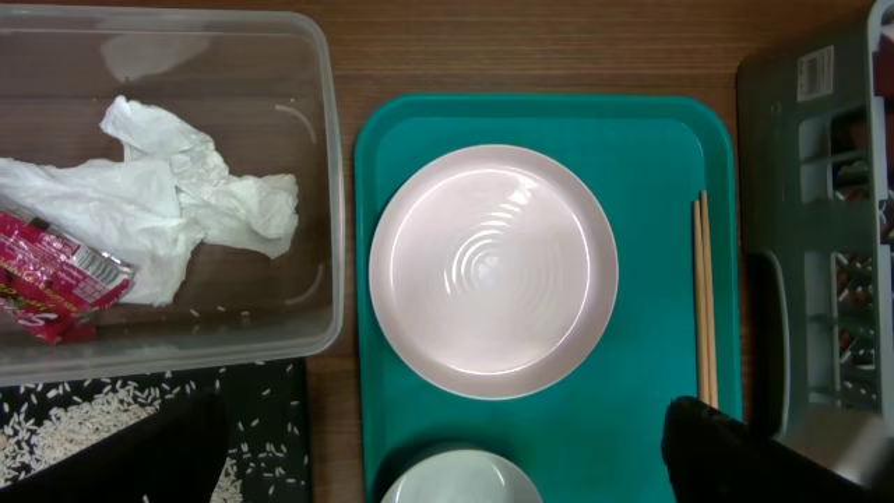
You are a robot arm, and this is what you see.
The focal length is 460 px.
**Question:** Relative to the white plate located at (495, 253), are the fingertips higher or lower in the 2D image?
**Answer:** The fingertips are lower in the 2D image.

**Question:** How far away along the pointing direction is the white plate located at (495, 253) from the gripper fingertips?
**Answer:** Approximately 24.2 centimetres.

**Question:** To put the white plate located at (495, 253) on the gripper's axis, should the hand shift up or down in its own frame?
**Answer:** Shift down.

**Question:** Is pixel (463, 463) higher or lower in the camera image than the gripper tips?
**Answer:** In the camera image, pixel (463, 463) appears lower than the gripper tips.

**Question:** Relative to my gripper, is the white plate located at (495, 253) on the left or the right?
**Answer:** Right, I think.

